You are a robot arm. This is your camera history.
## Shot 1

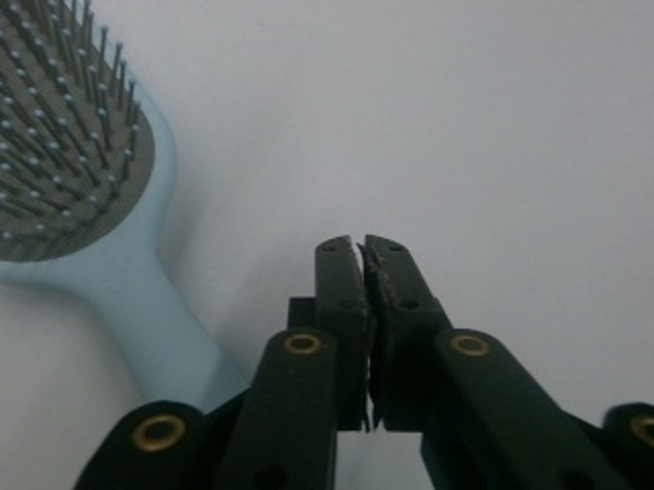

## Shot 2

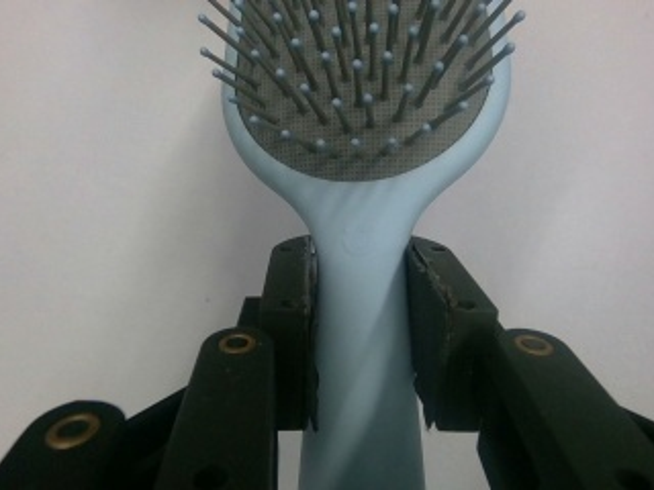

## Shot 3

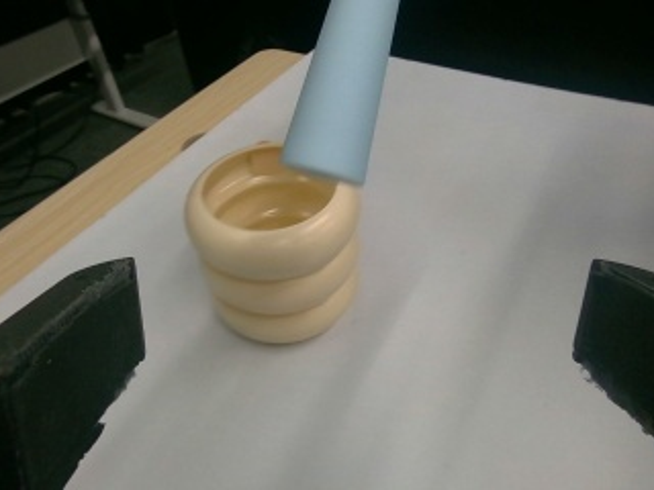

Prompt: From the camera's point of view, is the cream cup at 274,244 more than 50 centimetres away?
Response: No

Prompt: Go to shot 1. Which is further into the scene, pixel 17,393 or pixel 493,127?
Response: Pixel 493,127

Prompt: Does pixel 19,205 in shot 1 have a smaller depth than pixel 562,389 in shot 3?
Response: Yes

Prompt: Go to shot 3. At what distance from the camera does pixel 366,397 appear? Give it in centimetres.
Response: 27.2 centimetres

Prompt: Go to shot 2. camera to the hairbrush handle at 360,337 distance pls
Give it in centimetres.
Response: 8.9 centimetres

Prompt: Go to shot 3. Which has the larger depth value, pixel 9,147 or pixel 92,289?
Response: Pixel 9,147

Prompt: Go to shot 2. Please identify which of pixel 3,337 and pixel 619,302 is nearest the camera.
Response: Pixel 619,302

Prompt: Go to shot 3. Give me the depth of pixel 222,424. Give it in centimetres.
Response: 26.1 centimetres

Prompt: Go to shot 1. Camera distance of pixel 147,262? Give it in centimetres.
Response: 12.3 centimetres

